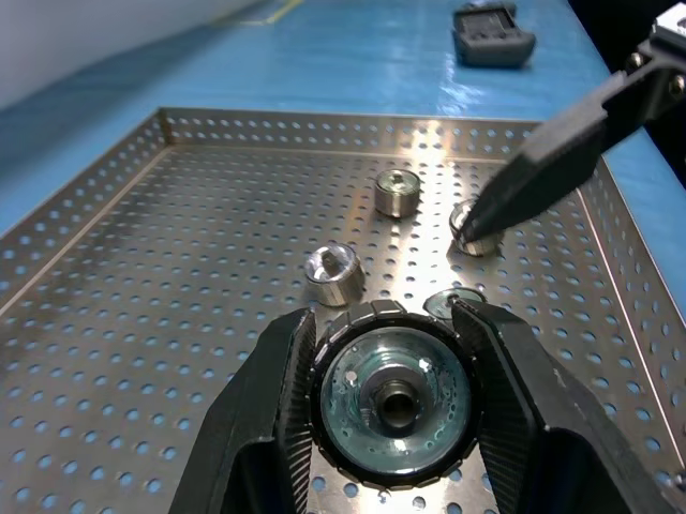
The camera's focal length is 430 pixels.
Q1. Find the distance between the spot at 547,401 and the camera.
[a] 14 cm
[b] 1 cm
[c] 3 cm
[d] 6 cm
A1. [d] 6 cm

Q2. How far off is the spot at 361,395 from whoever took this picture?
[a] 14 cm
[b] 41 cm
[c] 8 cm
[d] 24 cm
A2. [c] 8 cm

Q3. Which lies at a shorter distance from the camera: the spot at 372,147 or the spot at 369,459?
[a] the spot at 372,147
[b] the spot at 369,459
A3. [b] the spot at 369,459

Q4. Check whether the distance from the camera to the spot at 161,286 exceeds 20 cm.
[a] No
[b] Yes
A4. [b] Yes

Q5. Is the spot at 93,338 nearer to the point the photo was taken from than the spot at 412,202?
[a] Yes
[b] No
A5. [a] Yes

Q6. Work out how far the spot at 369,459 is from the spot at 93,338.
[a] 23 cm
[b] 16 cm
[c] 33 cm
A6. [a] 23 cm

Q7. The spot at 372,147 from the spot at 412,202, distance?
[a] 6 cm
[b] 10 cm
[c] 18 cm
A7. [b] 10 cm

